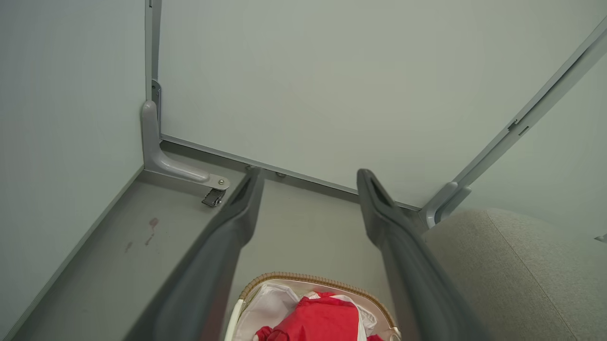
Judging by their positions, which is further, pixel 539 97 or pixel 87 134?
pixel 539 97

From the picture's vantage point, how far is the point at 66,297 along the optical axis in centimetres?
37.4

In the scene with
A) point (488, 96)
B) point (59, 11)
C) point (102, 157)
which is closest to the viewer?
point (59, 11)

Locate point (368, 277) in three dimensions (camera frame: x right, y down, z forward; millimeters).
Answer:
(180, 325, 640)

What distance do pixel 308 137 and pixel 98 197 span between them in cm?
48.6

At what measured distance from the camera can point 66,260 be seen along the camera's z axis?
352 millimetres

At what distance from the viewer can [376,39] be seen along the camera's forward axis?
513mm

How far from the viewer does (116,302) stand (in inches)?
15.73

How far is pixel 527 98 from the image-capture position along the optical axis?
609 mm

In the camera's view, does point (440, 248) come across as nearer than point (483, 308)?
No

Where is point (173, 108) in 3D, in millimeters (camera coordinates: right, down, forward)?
(-346, -142, 599)

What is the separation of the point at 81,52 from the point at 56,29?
0.047 m

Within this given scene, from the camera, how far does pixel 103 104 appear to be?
1.121 ft

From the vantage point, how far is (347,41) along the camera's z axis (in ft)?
1.690

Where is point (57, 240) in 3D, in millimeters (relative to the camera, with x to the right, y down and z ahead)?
(-370, 118, 321)

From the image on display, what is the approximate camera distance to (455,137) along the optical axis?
26.67 inches

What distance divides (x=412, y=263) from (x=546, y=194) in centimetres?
118.8

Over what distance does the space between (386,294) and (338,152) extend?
41.9cm

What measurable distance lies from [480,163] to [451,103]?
0.898ft

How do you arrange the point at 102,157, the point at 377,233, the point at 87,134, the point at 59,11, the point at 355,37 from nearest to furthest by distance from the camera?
the point at 377,233
the point at 59,11
the point at 87,134
the point at 102,157
the point at 355,37

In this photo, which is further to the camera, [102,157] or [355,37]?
[355,37]

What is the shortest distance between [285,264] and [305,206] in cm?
21.7

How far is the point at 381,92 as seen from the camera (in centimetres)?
59.0
